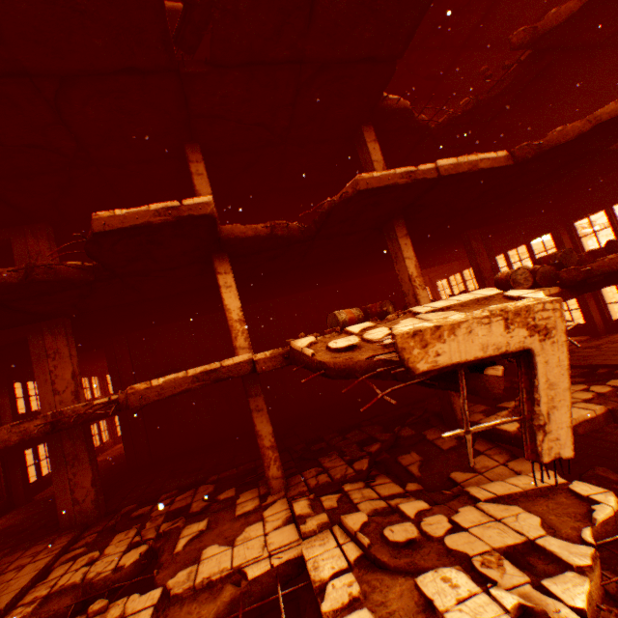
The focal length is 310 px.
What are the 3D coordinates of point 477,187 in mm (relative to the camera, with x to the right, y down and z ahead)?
(4439, -3193, 8141)

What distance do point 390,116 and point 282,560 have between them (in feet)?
35.4

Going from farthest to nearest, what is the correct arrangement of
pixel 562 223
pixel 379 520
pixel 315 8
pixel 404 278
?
1. pixel 562 223
2. pixel 404 278
3. pixel 315 8
4. pixel 379 520

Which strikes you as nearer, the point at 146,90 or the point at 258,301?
the point at 146,90

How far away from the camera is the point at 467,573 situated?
370cm

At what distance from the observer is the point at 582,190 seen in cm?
1141

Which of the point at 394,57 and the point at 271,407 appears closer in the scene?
the point at 394,57

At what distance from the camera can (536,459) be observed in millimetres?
3270

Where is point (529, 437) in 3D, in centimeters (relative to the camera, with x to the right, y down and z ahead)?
(232, 136, 325)

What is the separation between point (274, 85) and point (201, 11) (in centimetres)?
184

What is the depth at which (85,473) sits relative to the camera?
8.52 m

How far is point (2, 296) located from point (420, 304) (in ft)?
32.0

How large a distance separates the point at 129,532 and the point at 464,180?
11373 millimetres

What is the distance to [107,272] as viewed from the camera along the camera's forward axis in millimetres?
7000

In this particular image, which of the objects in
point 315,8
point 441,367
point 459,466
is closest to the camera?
point 441,367

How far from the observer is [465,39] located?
10805mm

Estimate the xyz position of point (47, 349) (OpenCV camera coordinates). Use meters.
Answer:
(-7.49, 1.15, 8.86)

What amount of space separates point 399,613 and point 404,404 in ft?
26.5

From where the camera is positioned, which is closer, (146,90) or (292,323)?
(146,90)

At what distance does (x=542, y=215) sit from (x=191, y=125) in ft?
47.4

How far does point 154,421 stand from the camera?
44.4 feet

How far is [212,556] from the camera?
5.18 m

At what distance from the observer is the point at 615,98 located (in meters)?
11.1
